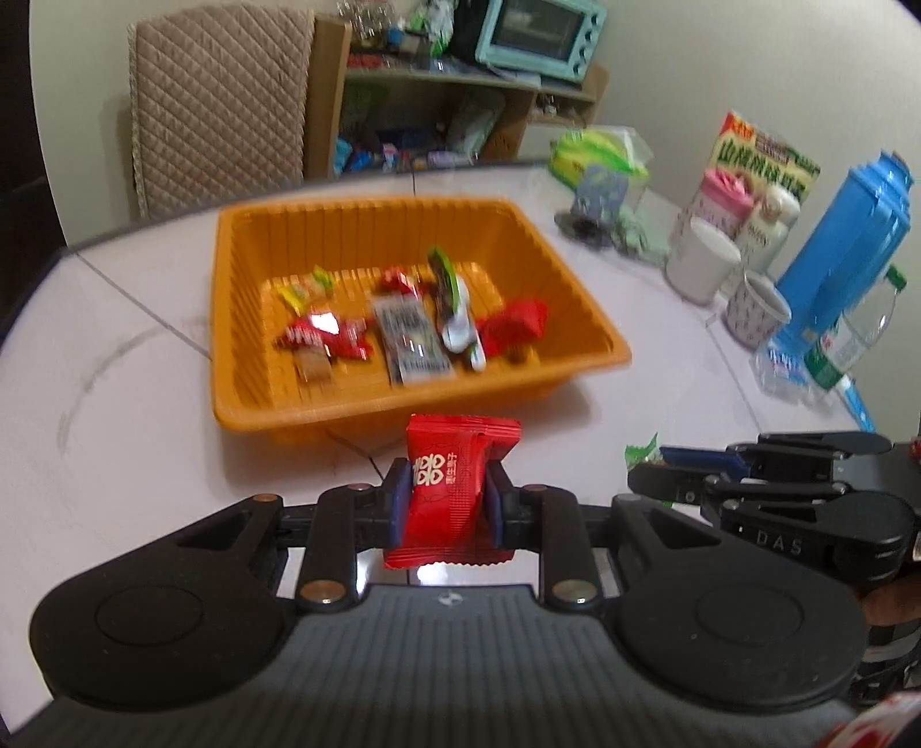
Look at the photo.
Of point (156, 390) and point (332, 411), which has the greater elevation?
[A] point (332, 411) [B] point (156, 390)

[A] point (332, 411)

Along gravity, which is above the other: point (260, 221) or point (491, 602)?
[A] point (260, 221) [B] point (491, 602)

[B] point (491, 602)

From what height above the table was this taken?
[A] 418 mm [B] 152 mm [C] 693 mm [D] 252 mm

[D] 252 mm

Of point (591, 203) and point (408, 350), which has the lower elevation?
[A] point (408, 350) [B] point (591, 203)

[A] point (408, 350)

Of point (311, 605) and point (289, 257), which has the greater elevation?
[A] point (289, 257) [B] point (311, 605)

[B] point (311, 605)

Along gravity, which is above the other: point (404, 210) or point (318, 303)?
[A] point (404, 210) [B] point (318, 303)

[A] point (404, 210)

